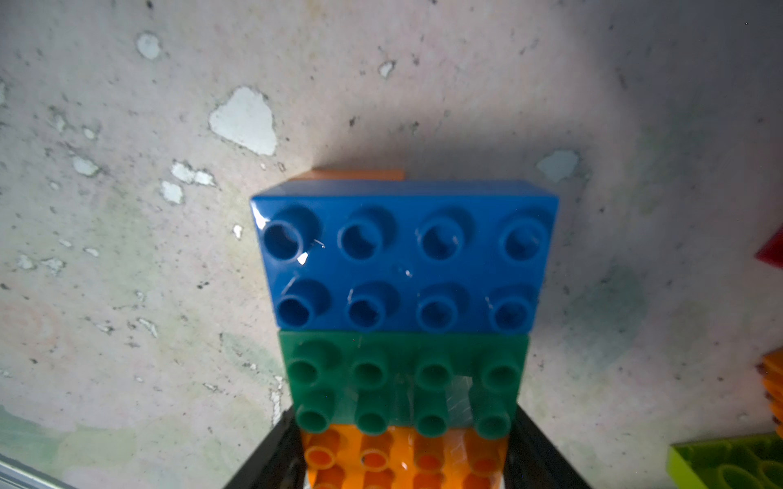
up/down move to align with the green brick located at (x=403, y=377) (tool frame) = up: 1.2 inches
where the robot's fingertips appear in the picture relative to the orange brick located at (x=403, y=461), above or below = above
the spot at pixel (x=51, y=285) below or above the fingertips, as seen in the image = above
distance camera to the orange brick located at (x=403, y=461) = 3.2 inches
